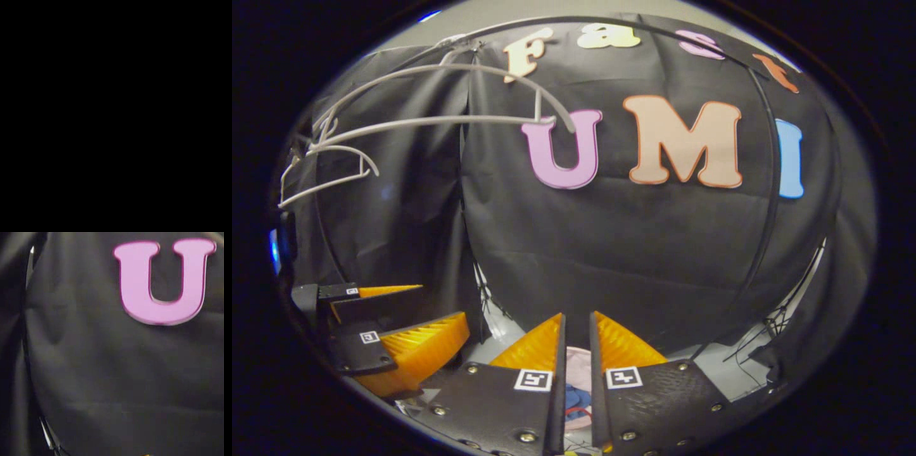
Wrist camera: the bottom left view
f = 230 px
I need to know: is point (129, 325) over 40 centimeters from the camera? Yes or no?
yes
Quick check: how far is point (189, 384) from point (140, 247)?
47.0 centimeters
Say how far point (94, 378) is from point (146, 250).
45.0 centimeters
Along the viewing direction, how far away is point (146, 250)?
59.9 centimeters
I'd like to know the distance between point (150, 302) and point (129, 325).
9.3 centimeters
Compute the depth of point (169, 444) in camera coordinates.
64.2 centimeters
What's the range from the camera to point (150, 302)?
61.4 centimeters
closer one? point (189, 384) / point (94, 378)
point (189, 384)
